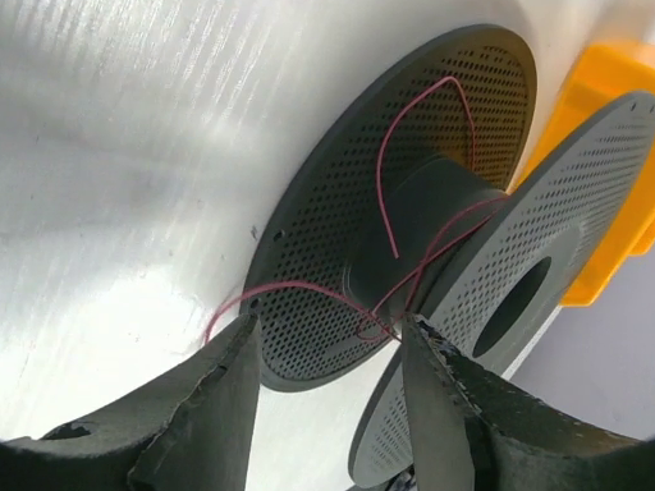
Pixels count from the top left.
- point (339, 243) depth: 9 inches
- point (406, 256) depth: 9 inches
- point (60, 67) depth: 4 inches
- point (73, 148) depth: 5 inches
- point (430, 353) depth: 4 inches
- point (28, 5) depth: 4 inches
